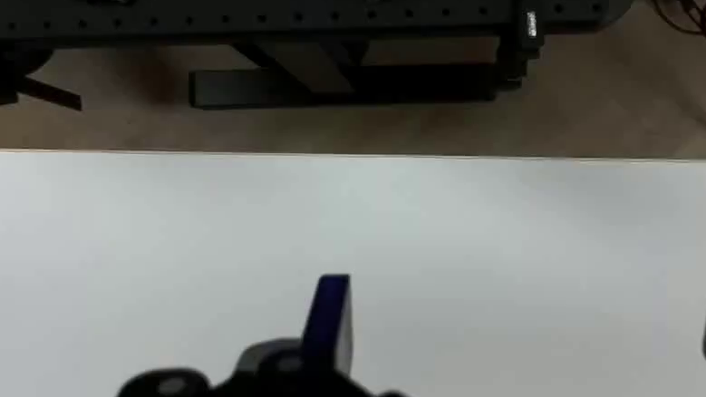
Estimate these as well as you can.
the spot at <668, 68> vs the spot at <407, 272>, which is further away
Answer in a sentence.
The spot at <668, 68> is further away.
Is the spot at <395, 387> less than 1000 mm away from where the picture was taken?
Yes.
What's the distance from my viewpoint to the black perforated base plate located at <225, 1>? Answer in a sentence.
It's about 568 mm away.
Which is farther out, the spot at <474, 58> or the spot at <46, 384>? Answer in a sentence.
The farther one is the spot at <474, 58>.
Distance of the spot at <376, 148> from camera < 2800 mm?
Yes.
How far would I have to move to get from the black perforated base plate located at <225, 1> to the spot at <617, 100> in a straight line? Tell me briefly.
Roughly 930 mm in a straight line.
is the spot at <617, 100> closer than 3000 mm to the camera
Yes.
